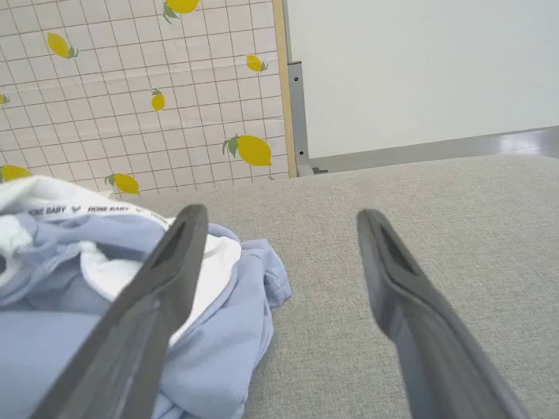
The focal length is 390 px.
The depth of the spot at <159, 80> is 34 inches.
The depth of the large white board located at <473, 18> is 40 inches.
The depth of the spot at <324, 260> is 12 inches.
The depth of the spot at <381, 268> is 4 inches.
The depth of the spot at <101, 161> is 37 inches.
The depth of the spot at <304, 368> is 9 inches.
